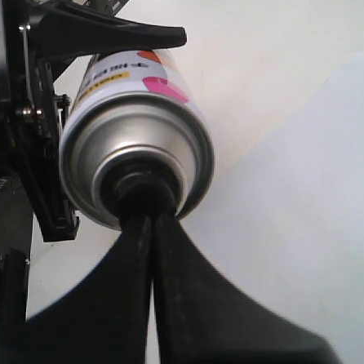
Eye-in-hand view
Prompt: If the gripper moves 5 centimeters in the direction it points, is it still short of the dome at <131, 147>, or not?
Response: no

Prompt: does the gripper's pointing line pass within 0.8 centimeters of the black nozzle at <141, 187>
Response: no

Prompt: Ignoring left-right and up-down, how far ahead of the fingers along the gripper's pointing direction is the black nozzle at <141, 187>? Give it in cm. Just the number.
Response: 1

